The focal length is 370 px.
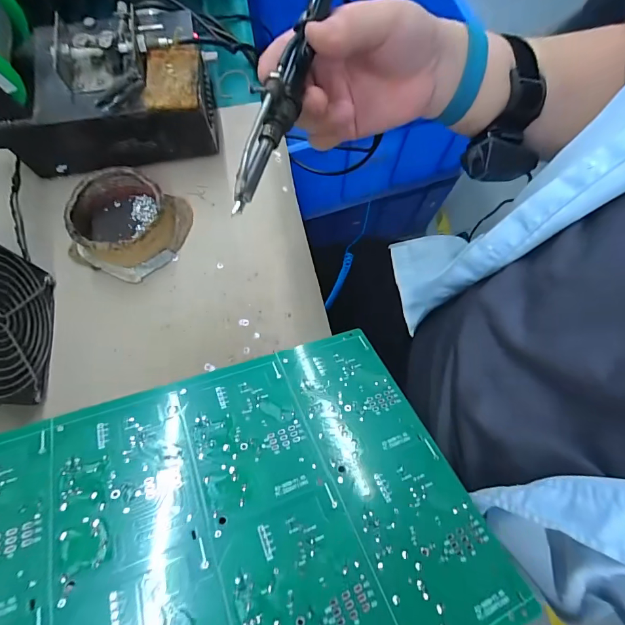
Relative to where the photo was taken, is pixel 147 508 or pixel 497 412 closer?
pixel 147 508

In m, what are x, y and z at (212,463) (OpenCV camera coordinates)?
(-0.041, 0.061, 0.152)

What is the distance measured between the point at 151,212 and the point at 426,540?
1.137ft

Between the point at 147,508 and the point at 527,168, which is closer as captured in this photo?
the point at 147,508

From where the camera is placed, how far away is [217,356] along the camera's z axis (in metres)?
0.329

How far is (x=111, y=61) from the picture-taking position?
32.6 cm

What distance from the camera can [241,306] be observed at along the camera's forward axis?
13.46 inches

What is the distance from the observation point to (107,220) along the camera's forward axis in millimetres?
360

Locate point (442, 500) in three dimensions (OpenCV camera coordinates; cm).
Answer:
(5.3, 7.6, 15.1)

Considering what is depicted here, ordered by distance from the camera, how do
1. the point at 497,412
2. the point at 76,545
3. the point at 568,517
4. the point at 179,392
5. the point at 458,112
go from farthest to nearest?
the point at 458,112
the point at 497,412
the point at 568,517
the point at 179,392
the point at 76,545

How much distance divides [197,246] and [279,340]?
0.122m

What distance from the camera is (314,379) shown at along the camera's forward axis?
0.184 metres

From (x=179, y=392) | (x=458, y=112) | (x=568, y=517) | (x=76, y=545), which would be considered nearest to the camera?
(x=76, y=545)

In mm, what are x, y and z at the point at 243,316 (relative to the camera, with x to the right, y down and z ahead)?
(-63, 4, 340)

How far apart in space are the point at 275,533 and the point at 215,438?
4.5cm

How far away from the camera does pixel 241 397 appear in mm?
173

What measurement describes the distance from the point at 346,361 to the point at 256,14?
37.23 inches

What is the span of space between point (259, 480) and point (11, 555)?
0.277 ft

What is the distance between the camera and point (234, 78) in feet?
1.374

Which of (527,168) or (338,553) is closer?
(338,553)

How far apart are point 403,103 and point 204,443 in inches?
11.08

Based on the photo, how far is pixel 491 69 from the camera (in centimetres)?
30.2

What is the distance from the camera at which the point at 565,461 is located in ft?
0.741
